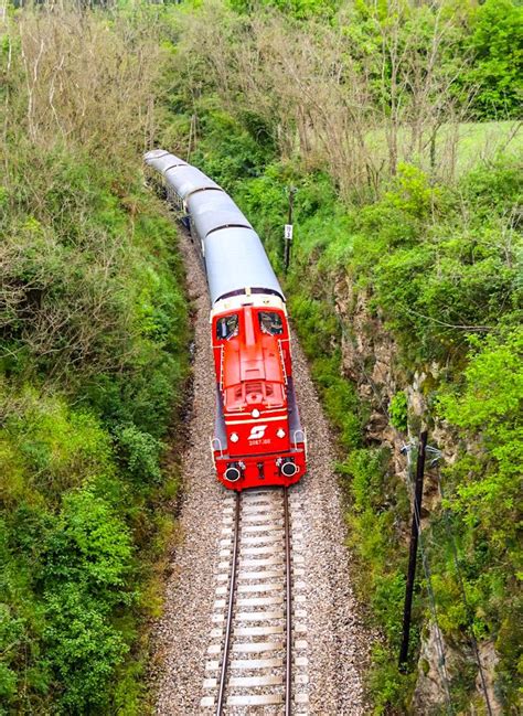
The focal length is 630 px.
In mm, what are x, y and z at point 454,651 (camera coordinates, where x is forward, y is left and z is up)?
(10344, -3168, -4829)

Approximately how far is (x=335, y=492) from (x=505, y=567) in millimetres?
7400

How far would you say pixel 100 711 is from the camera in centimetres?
1202

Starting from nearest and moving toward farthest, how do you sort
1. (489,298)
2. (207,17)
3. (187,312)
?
1. (489,298)
2. (187,312)
3. (207,17)

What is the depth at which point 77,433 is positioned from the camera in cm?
1570

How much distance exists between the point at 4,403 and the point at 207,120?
32.1m

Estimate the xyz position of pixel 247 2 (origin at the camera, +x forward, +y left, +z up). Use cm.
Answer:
(4341, 95, 2453)

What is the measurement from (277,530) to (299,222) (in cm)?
1630

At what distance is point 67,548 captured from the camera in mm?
13414

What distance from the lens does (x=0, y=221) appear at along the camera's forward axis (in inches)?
679

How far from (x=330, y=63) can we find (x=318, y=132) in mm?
2773

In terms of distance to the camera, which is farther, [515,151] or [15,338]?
[515,151]

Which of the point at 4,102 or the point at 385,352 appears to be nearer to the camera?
the point at 385,352

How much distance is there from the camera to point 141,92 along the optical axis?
2817cm

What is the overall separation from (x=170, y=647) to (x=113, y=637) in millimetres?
1360

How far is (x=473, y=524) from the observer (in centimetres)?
1078

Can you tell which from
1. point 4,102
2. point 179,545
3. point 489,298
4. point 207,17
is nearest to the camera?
point 489,298

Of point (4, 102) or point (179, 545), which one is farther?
point (4, 102)

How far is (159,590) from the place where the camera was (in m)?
14.7

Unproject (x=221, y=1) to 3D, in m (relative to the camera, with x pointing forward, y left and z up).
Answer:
(46.47, 2.98, 26.34)

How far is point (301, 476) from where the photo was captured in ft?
57.3

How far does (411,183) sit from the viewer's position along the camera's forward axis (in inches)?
648

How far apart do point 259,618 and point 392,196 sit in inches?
441
